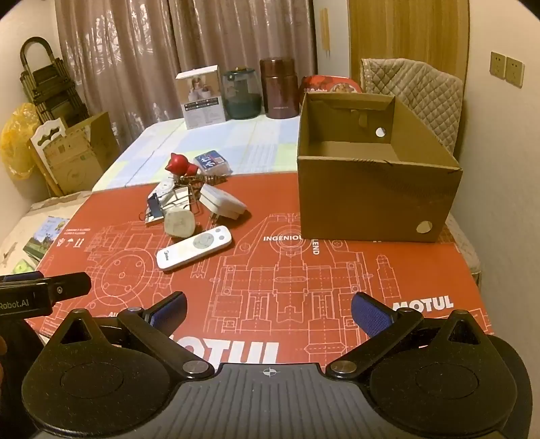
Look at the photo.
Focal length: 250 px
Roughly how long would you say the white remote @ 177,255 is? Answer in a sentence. My estimate is 0.120 m.
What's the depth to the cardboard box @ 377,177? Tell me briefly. Around 0.272 m.
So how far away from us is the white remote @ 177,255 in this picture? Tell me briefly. Roughly 0.354 m.
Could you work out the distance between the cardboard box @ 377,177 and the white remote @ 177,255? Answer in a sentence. They're about 0.291 m apart.
